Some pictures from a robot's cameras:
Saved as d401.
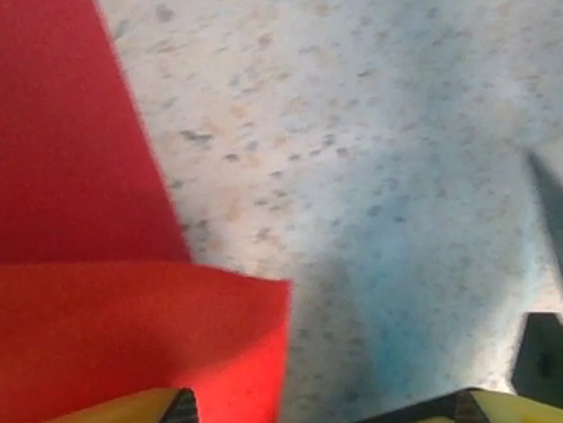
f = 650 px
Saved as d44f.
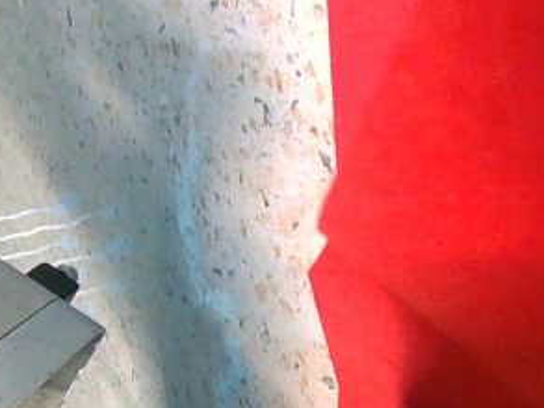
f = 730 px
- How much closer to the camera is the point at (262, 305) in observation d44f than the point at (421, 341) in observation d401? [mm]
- 57mm.
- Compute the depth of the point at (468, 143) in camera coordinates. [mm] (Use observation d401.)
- 193mm.
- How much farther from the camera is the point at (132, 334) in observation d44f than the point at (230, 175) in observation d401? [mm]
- 96mm.
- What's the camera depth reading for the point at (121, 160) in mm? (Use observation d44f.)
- 192mm.
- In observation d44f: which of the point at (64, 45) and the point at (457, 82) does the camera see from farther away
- The point at (64, 45).
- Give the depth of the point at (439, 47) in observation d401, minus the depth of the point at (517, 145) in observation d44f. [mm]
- 107mm.
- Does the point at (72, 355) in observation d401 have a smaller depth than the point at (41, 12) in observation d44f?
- Yes.
